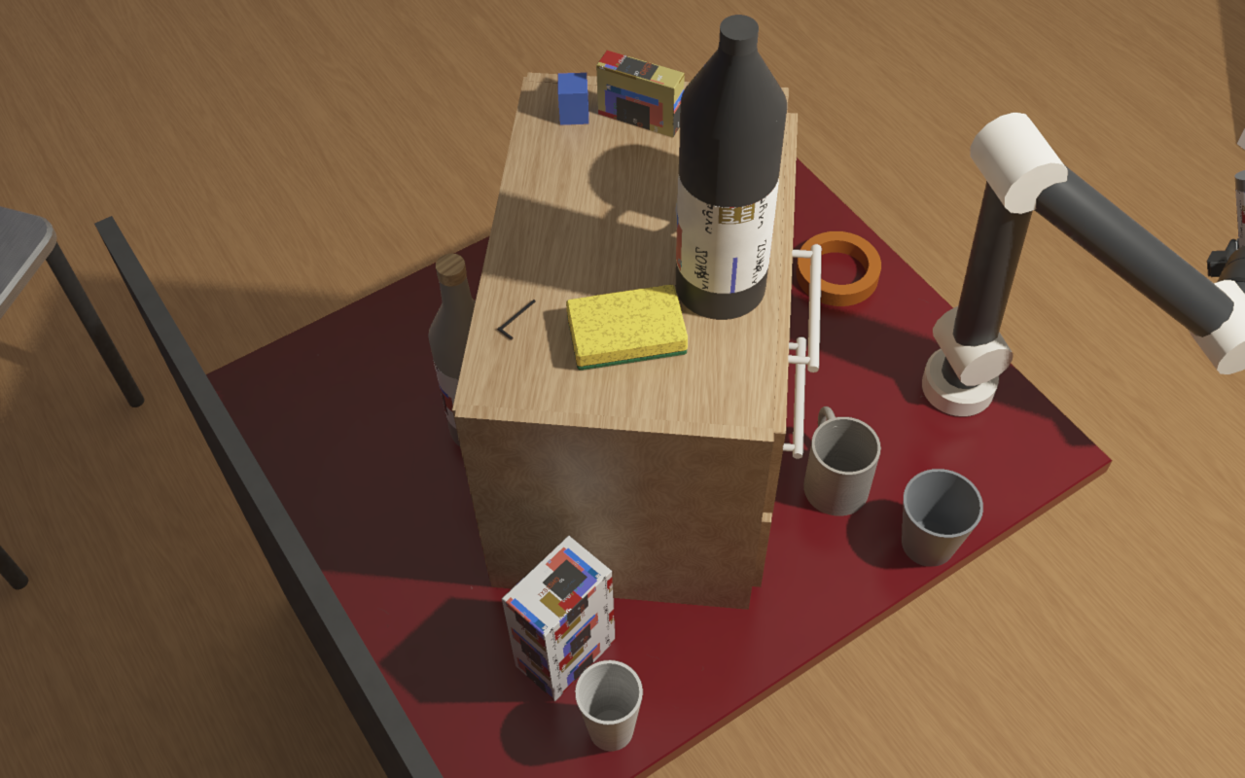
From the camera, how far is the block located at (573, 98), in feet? Maybe 4.5 feet.
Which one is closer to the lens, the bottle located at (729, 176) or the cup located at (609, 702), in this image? The bottle is closer.
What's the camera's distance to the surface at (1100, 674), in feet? Maybe 6.7 feet.
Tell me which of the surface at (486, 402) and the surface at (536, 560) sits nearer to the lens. That's the surface at (486, 402).
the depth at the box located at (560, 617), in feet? About 4.1 feet.
